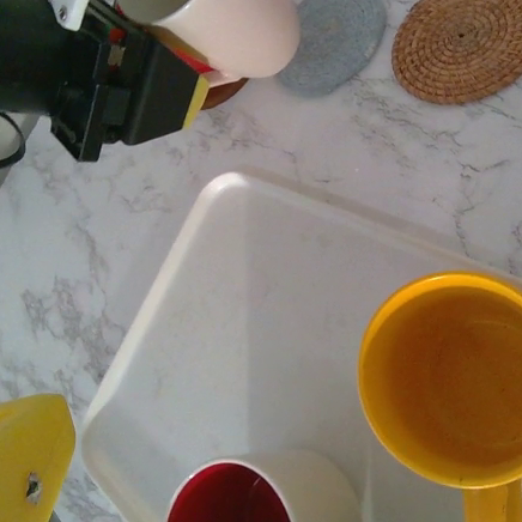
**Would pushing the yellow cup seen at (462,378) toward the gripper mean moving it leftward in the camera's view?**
yes

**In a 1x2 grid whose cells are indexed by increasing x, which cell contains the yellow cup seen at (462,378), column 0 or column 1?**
column 1

